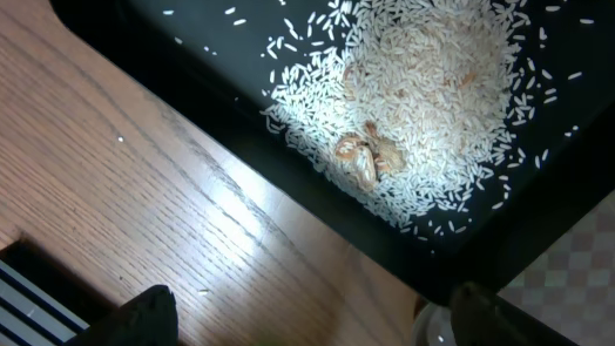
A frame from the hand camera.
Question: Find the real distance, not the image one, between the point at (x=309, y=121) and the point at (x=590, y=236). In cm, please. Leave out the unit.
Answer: 18.2

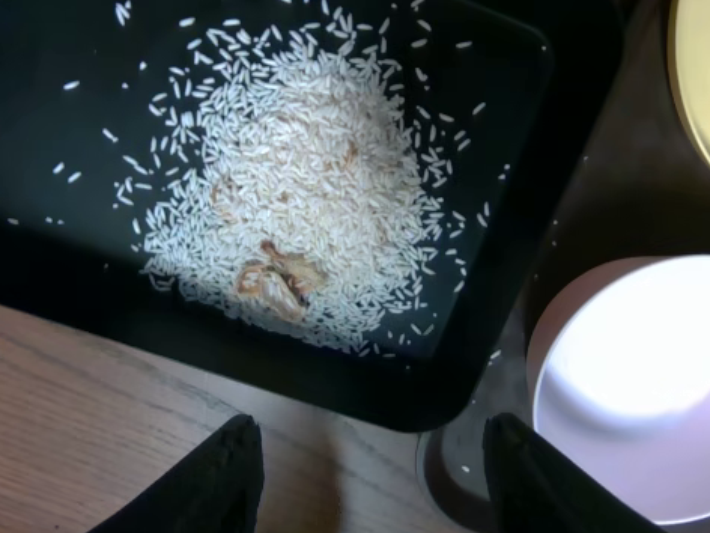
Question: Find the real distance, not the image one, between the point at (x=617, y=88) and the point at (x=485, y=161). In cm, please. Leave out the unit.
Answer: 6.5

